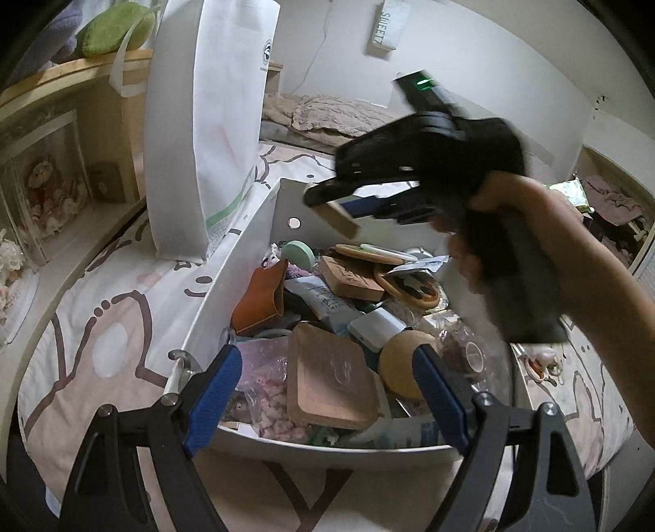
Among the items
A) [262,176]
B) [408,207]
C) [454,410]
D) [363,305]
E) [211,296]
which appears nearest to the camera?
[454,410]

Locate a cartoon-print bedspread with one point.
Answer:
[102,327]

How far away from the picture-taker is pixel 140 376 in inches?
7.35

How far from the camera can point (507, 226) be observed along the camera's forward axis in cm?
11.4

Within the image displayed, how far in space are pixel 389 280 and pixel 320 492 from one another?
24.0 centimetres

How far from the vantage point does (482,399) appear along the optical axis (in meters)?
0.067

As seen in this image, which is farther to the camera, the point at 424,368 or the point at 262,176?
the point at 262,176

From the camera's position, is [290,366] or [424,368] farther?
[290,366]

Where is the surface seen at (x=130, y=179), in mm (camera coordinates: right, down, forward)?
(-339, -177, 315)

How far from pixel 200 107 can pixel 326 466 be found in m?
0.362

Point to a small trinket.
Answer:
(540, 360)

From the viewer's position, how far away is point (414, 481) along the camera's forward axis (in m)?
0.177

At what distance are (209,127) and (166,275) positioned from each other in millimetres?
195

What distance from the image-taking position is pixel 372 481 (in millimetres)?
175

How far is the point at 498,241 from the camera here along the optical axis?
0.387ft

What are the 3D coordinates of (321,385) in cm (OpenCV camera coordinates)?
(-0.2, 6.8, 15.4)

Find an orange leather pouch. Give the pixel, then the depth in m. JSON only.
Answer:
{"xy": [260, 297], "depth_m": 0.238}

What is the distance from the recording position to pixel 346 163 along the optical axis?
15.3 cm

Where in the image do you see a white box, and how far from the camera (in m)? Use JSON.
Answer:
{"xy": [248, 232], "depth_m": 0.226}

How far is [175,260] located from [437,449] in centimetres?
35.8

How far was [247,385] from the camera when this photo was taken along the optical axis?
6.74 inches

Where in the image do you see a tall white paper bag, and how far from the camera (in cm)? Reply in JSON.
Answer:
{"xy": [205, 135], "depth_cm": 22.8}

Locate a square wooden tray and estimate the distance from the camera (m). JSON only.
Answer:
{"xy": [328, 368], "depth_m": 0.168}
